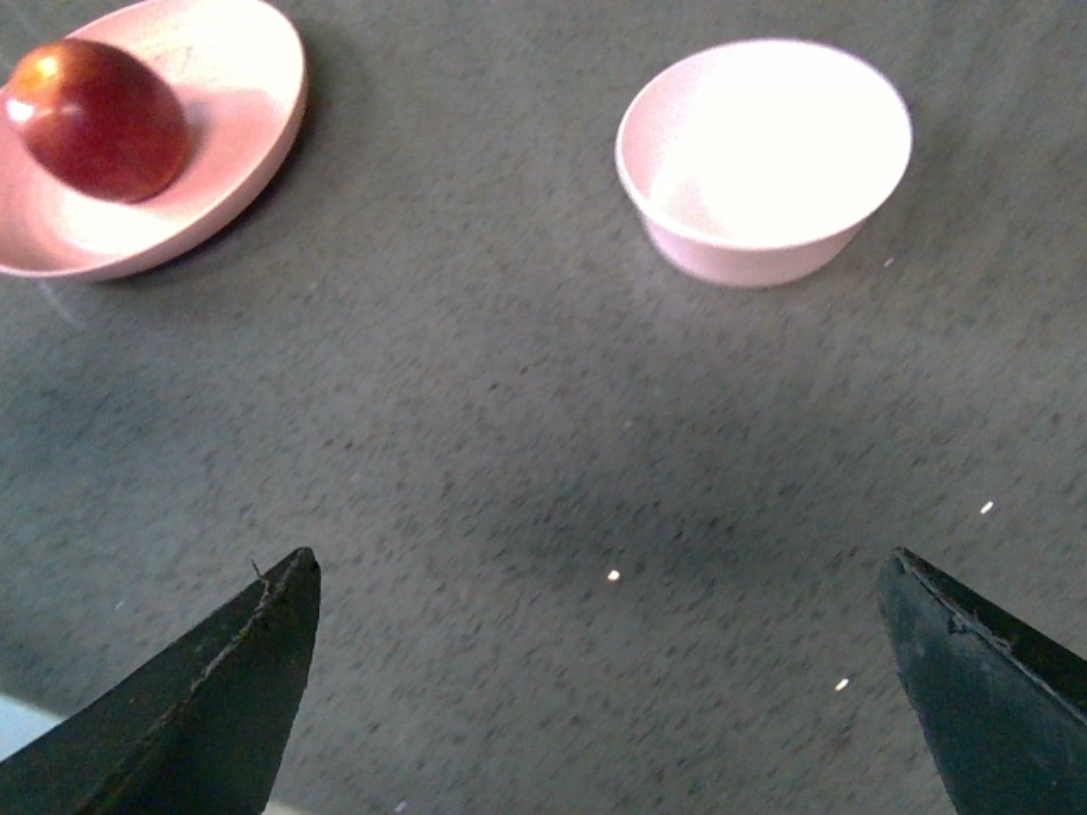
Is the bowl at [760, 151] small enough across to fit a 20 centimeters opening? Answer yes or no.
Yes.

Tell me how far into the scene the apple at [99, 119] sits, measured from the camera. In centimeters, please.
34.1 centimeters.

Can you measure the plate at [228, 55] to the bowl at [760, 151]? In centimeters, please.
34.6 centimeters.

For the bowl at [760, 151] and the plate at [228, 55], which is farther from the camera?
The plate.

